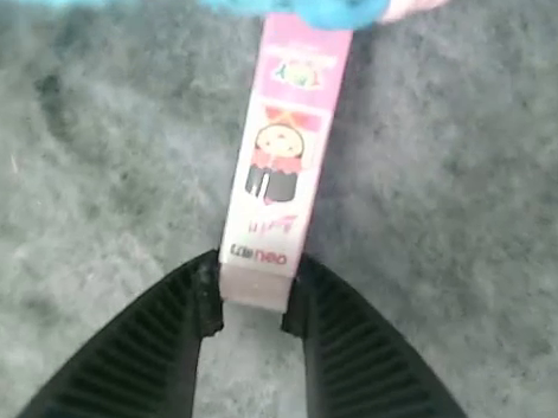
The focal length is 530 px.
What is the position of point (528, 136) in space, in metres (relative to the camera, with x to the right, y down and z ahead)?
(0.057, -0.017, 0.121)

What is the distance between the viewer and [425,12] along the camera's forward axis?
4.48 inches

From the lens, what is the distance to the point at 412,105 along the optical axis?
4.68 inches

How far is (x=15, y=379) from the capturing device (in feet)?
0.431

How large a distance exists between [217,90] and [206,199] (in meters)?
0.025

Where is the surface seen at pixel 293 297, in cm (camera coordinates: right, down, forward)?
(0.3, 1.9, 11.5)

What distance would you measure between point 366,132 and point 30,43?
0.074 meters

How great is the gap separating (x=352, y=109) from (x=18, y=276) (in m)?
0.085

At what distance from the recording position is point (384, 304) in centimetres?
13.0

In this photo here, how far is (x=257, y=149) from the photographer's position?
4.11 inches

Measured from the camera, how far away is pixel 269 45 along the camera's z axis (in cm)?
9.8

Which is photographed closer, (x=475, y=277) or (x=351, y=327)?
(x=351, y=327)

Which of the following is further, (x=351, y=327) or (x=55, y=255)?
(x=55, y=255)

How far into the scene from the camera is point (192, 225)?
12.3 centimetres

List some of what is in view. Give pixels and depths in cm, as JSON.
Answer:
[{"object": "pink tag", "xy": [283, 165], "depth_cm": 10.5}]

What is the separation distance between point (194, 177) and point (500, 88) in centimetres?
7.1

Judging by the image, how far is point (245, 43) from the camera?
112 mm

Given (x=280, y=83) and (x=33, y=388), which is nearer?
(x=280, y=83)
